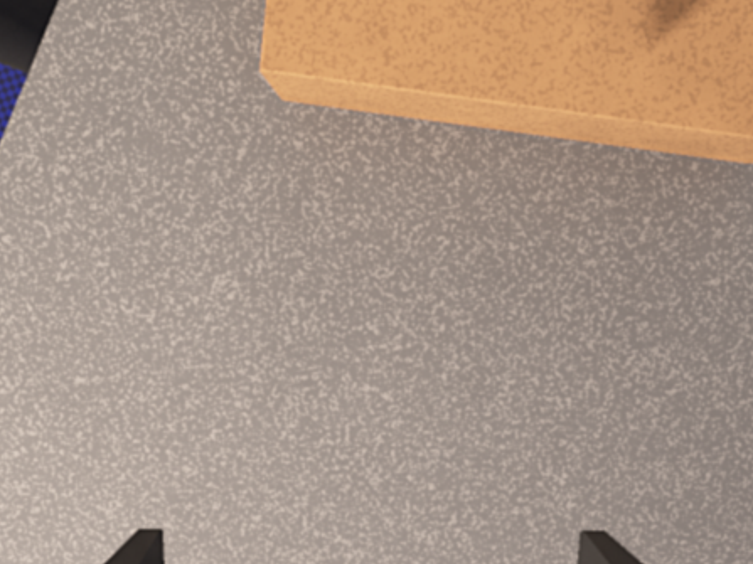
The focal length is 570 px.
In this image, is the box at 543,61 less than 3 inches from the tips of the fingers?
nope
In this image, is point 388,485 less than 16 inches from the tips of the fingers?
yep
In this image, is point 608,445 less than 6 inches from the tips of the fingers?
nope
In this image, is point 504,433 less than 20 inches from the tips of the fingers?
yep
